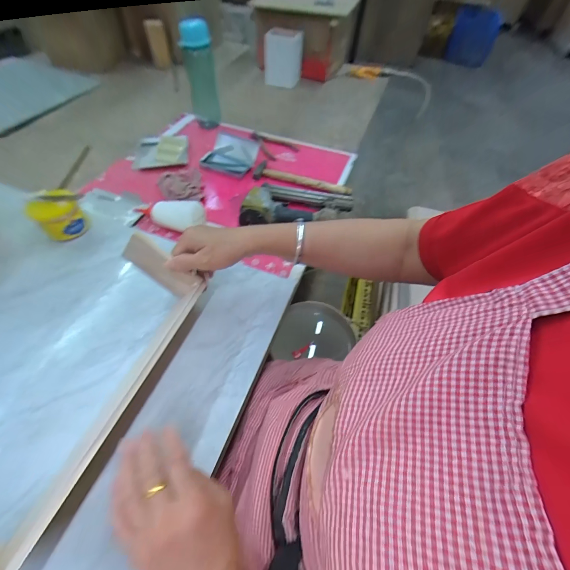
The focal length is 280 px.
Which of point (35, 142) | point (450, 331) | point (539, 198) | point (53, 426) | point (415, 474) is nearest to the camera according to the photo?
point (415, 474)

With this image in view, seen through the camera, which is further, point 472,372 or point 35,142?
point 35,142

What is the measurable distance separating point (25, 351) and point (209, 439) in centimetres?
30.5

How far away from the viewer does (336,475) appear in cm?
18.3

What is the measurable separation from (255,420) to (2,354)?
1.257 ft

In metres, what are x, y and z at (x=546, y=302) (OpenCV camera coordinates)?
(0.156, 0.010, 0.169)

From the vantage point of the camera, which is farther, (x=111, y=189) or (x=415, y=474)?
(x=111, y=189)

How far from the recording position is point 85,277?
504 millimetres

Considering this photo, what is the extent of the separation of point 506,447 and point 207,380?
1.153ft

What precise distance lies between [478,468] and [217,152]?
0.829 meters

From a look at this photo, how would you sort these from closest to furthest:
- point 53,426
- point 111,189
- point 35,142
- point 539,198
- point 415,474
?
point 415,474 < point 539,198 < point 53,426 < point 111,189 < point 35,142

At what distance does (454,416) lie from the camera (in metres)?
0.162

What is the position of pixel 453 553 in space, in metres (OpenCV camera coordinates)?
(0.076, 0.122, 0.129)

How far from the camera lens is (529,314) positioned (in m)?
0.168

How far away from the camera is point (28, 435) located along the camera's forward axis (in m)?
0.353

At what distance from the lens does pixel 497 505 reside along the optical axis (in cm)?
13.1

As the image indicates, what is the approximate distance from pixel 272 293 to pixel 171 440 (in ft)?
0.917

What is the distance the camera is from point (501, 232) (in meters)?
0.245

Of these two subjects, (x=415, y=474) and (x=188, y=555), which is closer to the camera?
(x=415, y=474)

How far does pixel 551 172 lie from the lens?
224 millimetres

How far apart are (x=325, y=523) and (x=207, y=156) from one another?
2.606 ft

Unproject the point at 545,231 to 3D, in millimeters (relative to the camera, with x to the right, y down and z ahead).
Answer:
(182, -37, 199)

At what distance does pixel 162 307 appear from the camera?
46.8 cm
